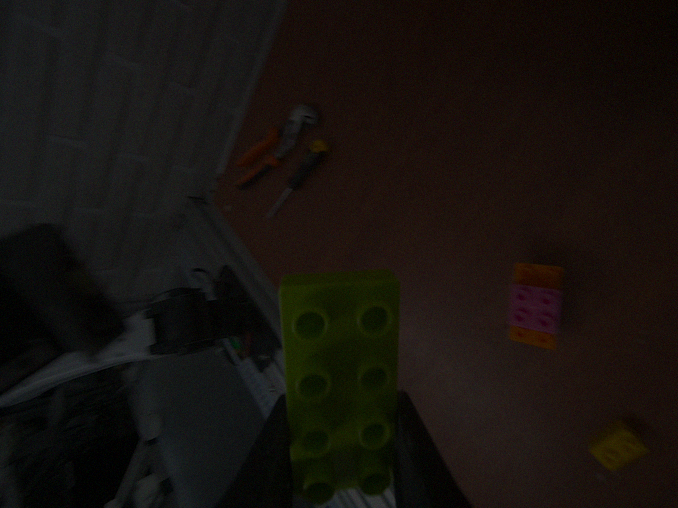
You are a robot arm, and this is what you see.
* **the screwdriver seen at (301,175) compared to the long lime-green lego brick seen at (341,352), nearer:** the long lime-green lego brick
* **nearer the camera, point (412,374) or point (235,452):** point (412,374)
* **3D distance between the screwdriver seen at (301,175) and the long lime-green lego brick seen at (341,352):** 15 inches
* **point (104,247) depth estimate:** 25 inches
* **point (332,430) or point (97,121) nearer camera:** point (332,430)
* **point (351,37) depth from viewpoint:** 16 inches
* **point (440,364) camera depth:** 13 inches
